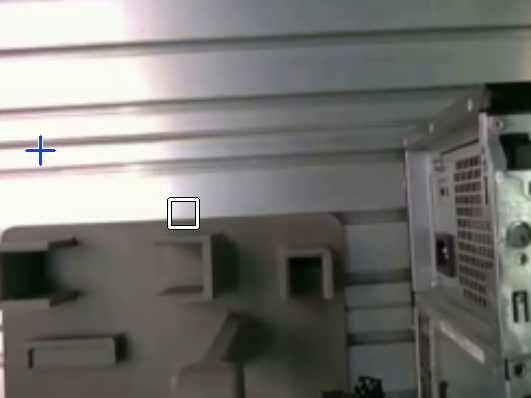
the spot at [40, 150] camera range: 39.0 cm
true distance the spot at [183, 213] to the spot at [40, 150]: 10.2 cm
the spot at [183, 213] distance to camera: 38.3 cm
